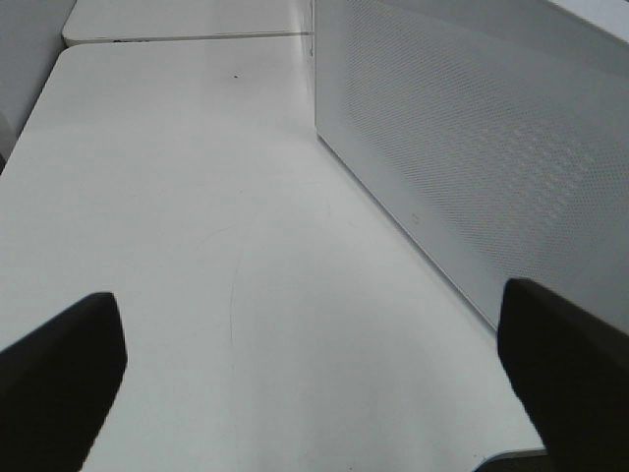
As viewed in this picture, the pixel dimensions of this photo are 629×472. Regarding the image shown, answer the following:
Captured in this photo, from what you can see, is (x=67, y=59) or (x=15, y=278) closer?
(x=15, y=278)

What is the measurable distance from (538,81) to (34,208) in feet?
1.51

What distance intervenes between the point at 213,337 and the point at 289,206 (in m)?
0.15

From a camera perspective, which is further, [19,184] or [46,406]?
[19,184]

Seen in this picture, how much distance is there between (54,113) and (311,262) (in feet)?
1.24

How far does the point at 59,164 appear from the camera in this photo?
529 millimetres

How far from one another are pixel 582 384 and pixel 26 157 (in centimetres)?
58.3

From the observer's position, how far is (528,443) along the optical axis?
0.34m

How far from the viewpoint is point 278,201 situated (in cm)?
49.0

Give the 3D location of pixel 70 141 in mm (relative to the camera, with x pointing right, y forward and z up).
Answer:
(-275, 554, 83)

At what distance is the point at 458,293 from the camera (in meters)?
0.42

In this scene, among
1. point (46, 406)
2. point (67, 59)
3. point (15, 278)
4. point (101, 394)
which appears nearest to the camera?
point (46, 406)

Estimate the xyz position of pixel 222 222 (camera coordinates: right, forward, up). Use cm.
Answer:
(-8.8, 47.3, -0.8)

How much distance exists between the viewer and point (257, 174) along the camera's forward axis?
1.692 feet

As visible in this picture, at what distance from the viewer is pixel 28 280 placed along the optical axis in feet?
1.42

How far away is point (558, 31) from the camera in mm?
245

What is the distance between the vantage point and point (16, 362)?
86 mm

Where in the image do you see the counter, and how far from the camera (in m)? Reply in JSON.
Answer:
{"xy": [177, 196], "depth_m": 0.497}
